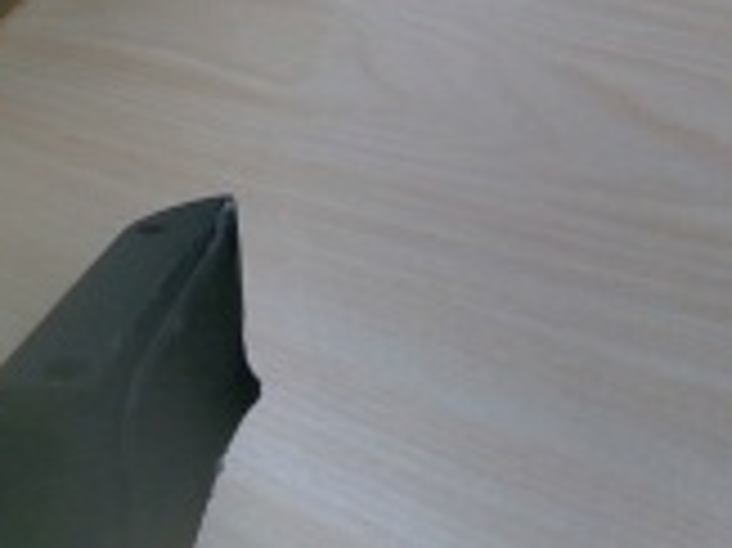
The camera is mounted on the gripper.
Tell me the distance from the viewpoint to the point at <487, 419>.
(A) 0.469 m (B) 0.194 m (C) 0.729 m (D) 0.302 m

B

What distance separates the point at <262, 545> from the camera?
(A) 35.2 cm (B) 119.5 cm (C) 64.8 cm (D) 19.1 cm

D

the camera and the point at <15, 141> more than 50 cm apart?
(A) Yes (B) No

B

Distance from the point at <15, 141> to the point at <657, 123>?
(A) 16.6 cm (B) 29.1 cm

A

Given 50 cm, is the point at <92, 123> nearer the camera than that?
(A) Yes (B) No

A

